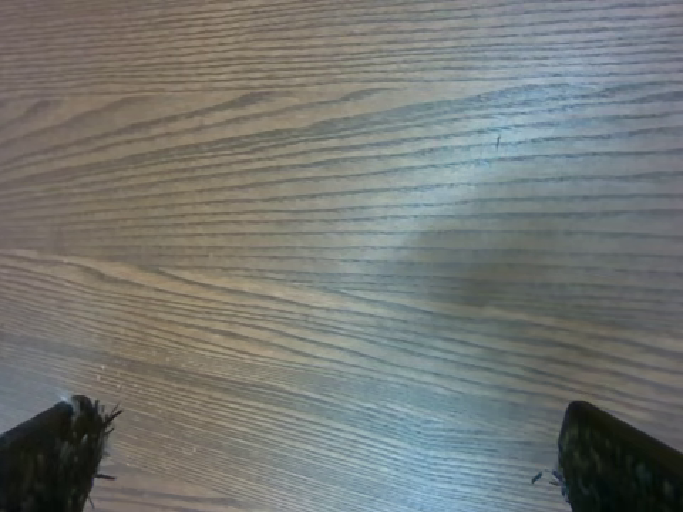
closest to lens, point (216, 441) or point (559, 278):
point (559, 278)
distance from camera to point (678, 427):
9.2 inches
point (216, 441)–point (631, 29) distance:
13.8 inches
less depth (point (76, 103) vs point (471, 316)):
point (471, 316)
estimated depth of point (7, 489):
2.5 inches
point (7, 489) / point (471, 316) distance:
9.1 inches
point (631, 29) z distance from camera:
8.7 inches
